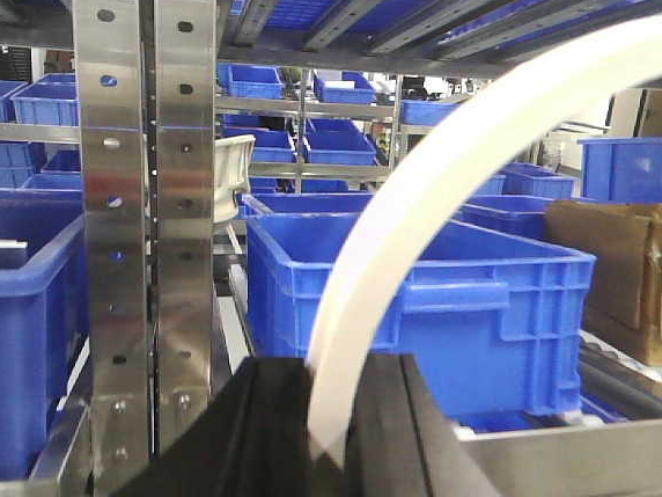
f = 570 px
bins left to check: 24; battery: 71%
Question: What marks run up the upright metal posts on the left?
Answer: A row of round holes

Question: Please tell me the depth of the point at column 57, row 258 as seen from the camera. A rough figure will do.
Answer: 473 millimetres

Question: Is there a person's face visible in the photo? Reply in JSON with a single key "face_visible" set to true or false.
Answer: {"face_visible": false}

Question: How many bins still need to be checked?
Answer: There are 24 bins left to check.

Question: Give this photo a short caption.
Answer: Blue plastic bins on metal shelving

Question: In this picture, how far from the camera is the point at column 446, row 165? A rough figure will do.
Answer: 89 millimetres

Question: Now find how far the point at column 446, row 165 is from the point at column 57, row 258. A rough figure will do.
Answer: 455 millimetres

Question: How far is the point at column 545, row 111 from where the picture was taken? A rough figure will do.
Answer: 89 millimetres

